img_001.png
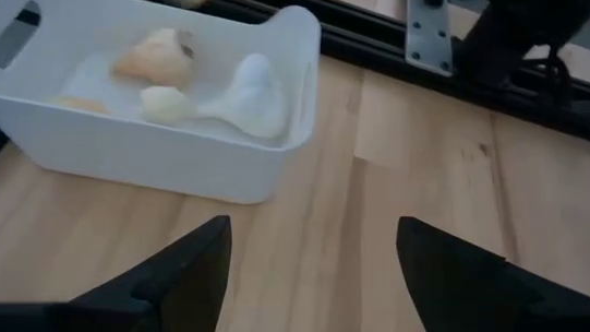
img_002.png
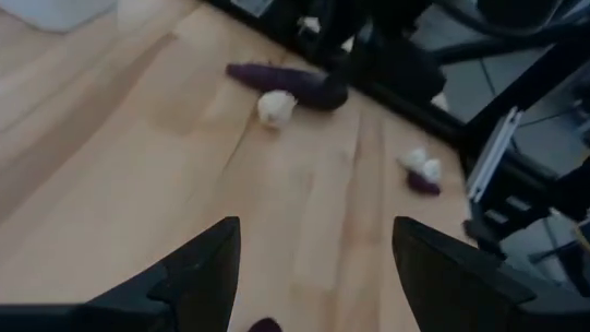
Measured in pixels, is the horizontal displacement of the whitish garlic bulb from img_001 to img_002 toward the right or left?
right
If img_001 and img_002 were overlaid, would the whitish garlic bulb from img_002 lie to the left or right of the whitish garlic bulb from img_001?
right
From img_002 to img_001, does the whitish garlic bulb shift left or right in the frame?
left
